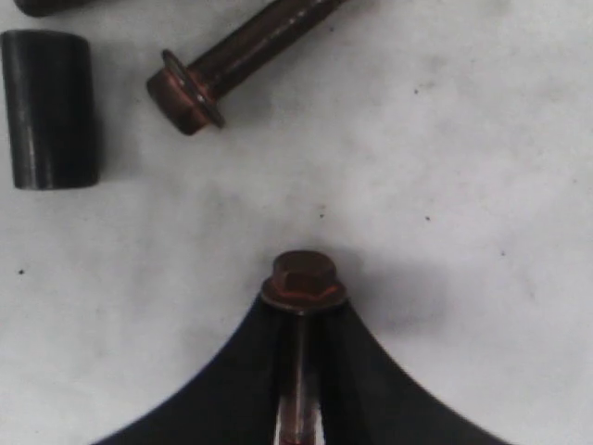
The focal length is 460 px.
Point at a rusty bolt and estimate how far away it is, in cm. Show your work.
Position in the image: (303, 286)
Edge pixels: (264, 282), (339, 282)
Size in pixels = 339 - 264 = 75 px
True size ≈ 1.8 cm
Distance from the camera = focal length · true size / size in pixels = 460 · 1.8 / 75 = 11.0 cm
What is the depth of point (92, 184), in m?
0.107
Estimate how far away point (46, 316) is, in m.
0.119
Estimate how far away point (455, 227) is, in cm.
11.7
